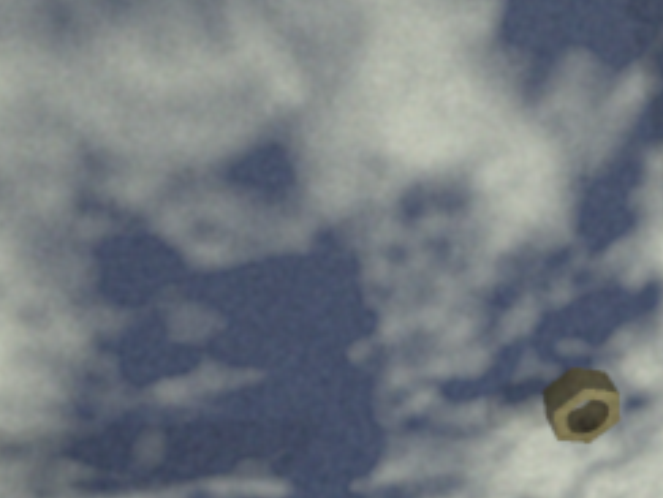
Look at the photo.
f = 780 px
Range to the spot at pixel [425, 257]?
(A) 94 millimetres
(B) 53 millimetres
(A) 94 millimetres
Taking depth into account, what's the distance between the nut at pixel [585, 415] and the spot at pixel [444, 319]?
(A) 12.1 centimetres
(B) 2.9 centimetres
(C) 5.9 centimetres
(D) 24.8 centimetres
(B) 2.9 centimetres
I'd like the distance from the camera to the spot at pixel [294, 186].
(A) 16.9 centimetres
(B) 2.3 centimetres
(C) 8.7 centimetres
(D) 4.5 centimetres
(C) 8.7 centimetres
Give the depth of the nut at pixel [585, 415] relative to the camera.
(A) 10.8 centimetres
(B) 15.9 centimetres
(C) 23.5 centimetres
(A) 10.8 centimetres
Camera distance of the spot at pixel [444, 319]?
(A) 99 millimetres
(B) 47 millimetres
(A) 99 millimetres
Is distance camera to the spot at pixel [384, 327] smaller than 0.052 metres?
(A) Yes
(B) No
(B) No
